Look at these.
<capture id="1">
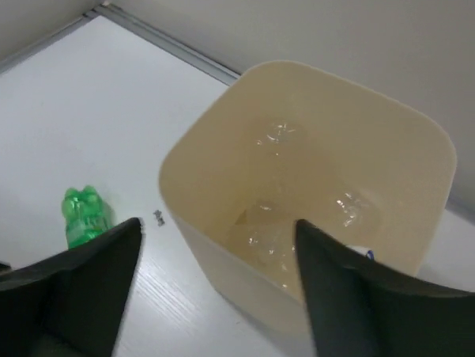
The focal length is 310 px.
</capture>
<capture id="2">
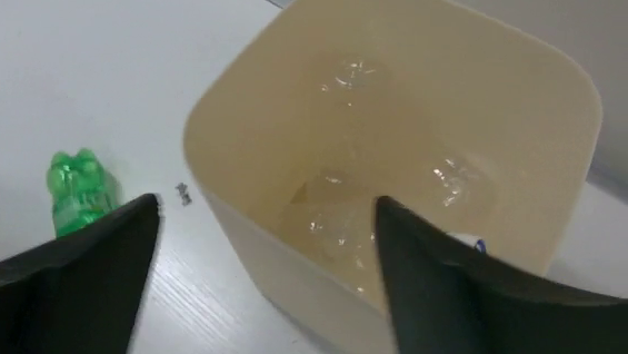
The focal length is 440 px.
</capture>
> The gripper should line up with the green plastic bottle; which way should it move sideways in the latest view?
Left
